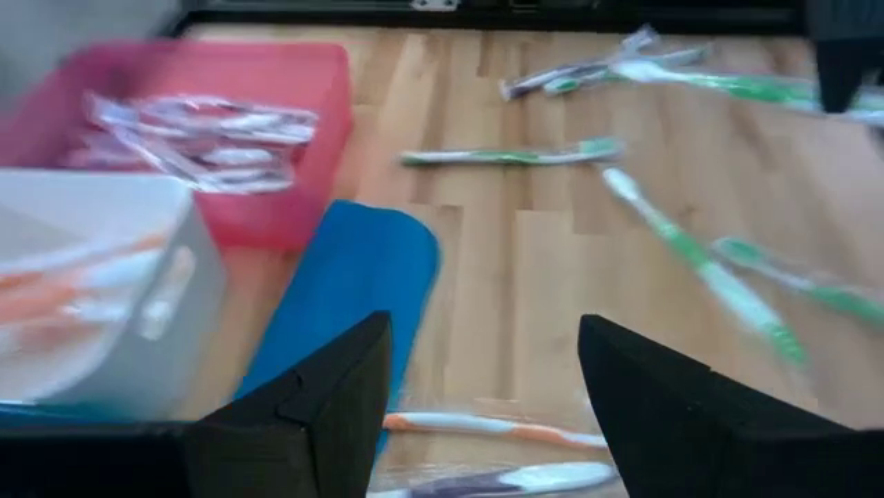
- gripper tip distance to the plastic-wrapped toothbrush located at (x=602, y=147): 32.3 centimetres
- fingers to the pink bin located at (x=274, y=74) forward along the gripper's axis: 34.8 centimetres
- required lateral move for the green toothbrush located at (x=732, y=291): right
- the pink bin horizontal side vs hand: left
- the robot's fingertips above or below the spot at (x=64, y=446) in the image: above
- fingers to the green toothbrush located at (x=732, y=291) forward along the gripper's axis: 17.9 centimetres
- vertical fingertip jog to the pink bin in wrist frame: up 7.0 centimetres
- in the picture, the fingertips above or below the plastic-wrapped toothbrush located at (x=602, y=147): below
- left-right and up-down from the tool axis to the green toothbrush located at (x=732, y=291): right 18.4 centimetres / down 7.2 centimetres
